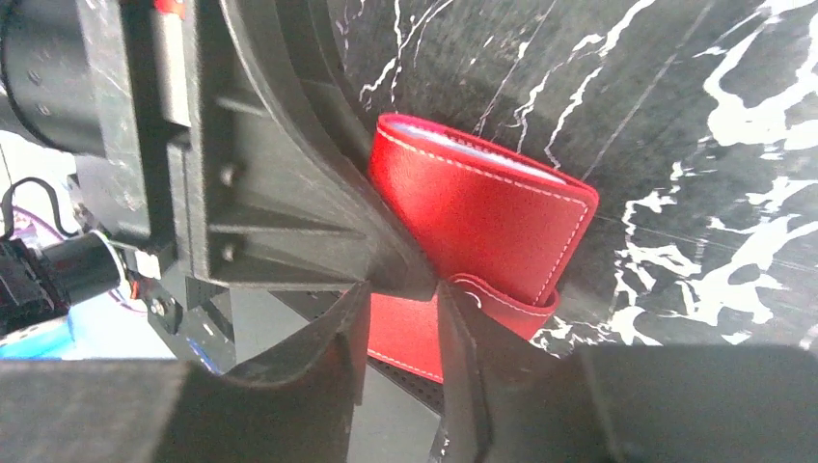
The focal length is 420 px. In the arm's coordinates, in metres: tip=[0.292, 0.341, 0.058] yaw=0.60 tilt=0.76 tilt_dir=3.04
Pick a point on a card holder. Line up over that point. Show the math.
Card holder: at (495, 212)
Spot straight below the gripper: (405, 288)
Gap right in the image ≈ 0.026 m
Gap up in the image ≈ 0.032 m
Image right, in the arm's axes = (cos(yaw), sin(yaw)) = (cos(0.60), sin(0.60)) = (0.825, 0.565)
Image up, in the arm's axes = (-sin(yaw), cos(yaw)) = (-0.565, 0.825)
Move = gap right × image right + gap up × image up = 0.026 × (0.825, 0.565) + 0.032 × (-0.565, 0.825) = (0.003, 0.041) m
New position = tip + move = (0.292, 0.341) + (0.003, 0.041) = (0.295, 0.382) m
Distance to move = √(0.003² + 0.041²) = 0.041 m
Lined up to begin with (within 0.02 m)? 0.041 ≥ 0.02, so no
